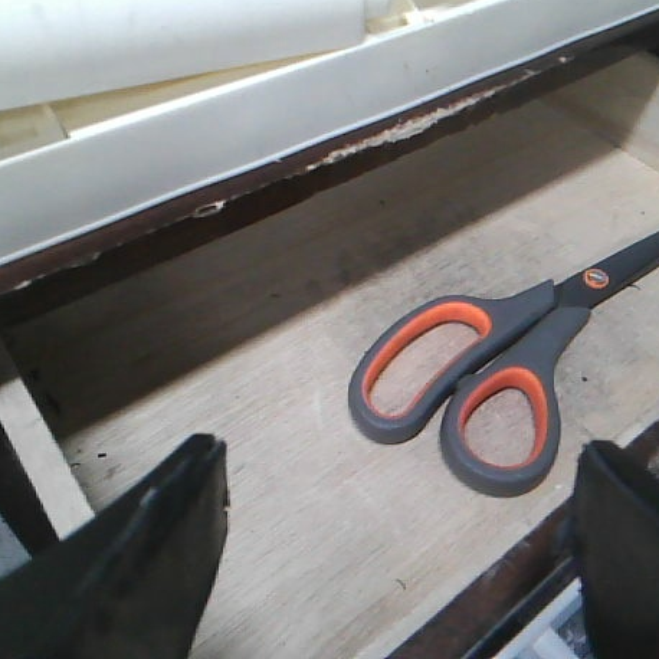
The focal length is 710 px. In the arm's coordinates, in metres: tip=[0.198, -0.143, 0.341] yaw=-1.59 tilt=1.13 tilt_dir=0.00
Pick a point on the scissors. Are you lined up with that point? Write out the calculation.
Scissors: at (525, 328)
Spot straight below the gripper: (399, 597)
Error right in the image ≈ 0.050 m
Error up in the image ≈ 0.127 m
Image right, in the arm's axes = (cos(yaw), sin(yaw)) = (cos(-1.59), sin(-1.59)) = (-0.019, -1.000)
Image up, in the arm's axes = (-sin(yaw), cos(yaw)) = (1.000, -0.019)
Move = error right * image right + error up * image up = 0.050 * (-0.019, -1.000) + 0.127 * (1.000, -0.019) = (0.126, -0.052) m
New position = tip + move = (0.198, -0.143) + (0.126, -0.052) = (0.324, -0.195) m
Length of the move = sqrt(0.126^2 + (-0.052)^2) = 0.136 m
Lined up (within 0.02 m)? 0.136 >= 0.02, so no
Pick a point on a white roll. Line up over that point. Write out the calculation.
White roll: at (33, 33)
Spot straight below the gripper: (399, 597)
Error right in the image ≈ -0.082 m
Error up in the image ≈ 0.091 m
Image right, in the arm's axes = (cos(yaw), sin(yaw)) = (cos(-1.59), sin(-1.59)) = (-0.019, -1.000)
Image up, in the arm's axes = (-sin(yaw), cos(yaw)) = (1.000, -0.019)
Move = error right * image right + error up * image up = -0.082 * (-0.019, -1.000) + 0.091 * (1.000, -0.019) = (0.093, 0.080) m
New position = tip + move = (0.198, -0.143) + (0.093, 0.080) = (0.291, -0.063) m
Length of the move = sqrt(0.093^2 + 0.080^2) = 0.123 m
Already lined up (within 0.02 m)? 0.123 >= 0.02, so no
